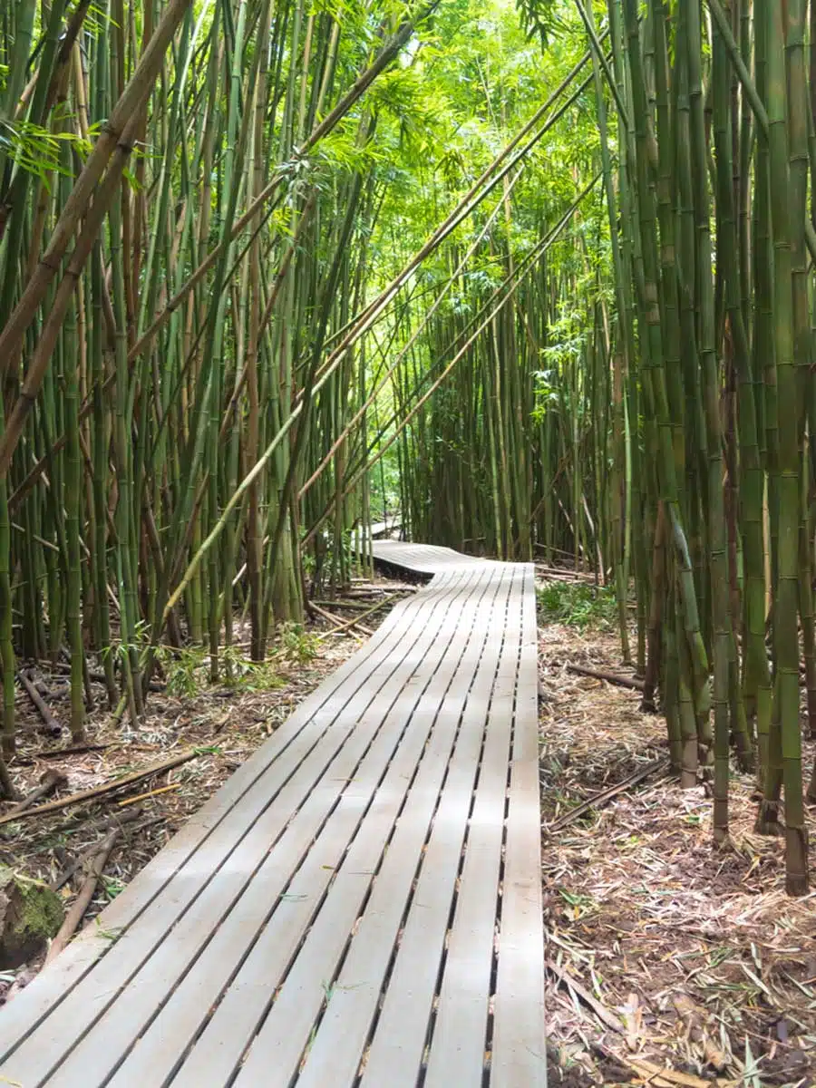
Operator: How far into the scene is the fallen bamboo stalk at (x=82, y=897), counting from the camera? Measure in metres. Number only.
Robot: 4.118
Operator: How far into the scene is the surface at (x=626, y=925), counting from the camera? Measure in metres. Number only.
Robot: 3.998
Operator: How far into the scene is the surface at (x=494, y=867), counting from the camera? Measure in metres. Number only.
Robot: 3.894
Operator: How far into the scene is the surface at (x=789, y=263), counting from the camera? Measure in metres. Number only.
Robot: 3.892
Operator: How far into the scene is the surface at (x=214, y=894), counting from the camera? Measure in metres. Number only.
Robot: 3.781
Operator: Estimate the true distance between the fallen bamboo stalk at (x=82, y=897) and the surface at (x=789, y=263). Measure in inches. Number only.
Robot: 115.8
